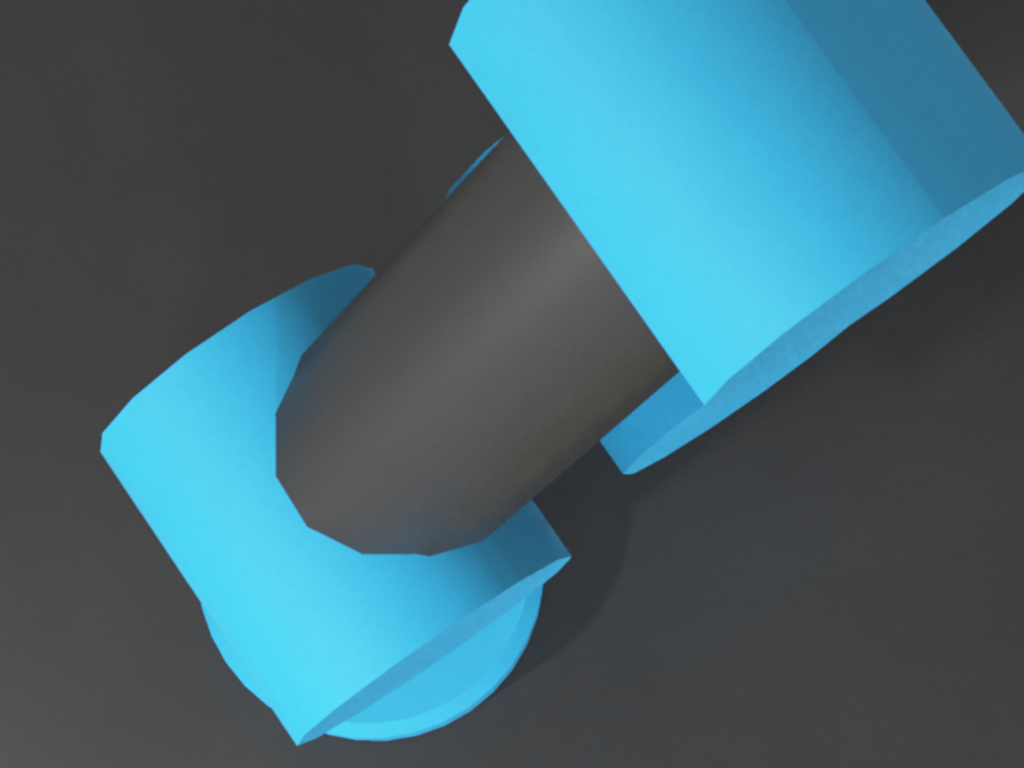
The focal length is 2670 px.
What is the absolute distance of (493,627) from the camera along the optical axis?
747 millimetres

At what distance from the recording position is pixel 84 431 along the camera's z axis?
791mm

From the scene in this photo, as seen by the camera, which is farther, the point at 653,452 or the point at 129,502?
the point at 129,502

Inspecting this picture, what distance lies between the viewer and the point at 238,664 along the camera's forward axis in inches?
29.41

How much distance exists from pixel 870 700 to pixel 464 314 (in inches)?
12.10

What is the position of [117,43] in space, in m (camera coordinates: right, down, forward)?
(-0.120, -0.103, 0.810)

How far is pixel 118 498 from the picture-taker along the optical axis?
2.585 ft

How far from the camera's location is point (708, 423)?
2.243 feet

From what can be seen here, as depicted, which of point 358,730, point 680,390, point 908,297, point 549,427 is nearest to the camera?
point 549,427

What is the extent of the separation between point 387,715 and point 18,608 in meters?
0.12

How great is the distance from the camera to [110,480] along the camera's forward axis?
78.9 centimetres

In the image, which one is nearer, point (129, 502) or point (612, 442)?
point (612, 442)

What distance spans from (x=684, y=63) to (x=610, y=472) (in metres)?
0.35

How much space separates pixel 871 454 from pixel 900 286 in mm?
285

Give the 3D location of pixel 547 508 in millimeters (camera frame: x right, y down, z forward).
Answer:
(10, 37, 787)

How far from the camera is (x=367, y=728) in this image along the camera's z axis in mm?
744

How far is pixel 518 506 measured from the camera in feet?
1.84

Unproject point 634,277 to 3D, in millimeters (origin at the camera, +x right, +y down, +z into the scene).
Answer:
(22, -19, 471)

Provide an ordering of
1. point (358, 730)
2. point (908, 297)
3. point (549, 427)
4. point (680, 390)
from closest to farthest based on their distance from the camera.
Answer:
point (549, 427), point (680, 390), point (358, 730), point (908, 297)

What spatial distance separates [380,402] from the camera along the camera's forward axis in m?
0.54

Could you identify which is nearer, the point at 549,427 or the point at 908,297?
the point at 549,427

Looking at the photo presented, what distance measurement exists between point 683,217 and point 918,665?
355 millimetres

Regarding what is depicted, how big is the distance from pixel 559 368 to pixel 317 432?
0.07m
